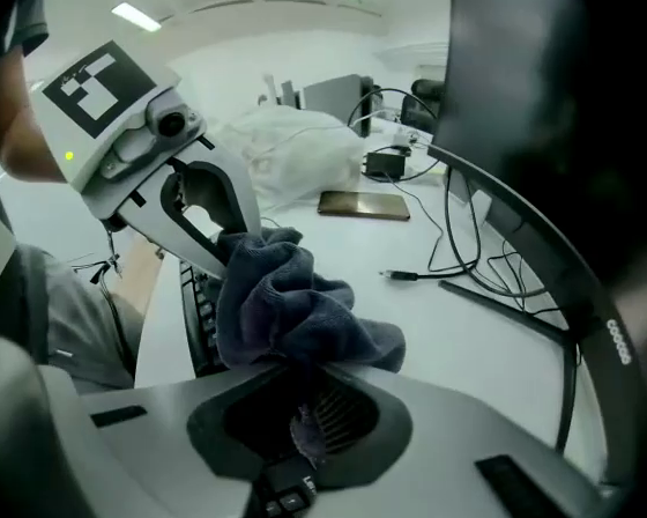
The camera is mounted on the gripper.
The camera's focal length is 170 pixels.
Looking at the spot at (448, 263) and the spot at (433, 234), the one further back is the spot at (433, 234).
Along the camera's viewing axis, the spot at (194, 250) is 10.4 centimetres out.
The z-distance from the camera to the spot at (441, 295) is 18.7 centimetres.
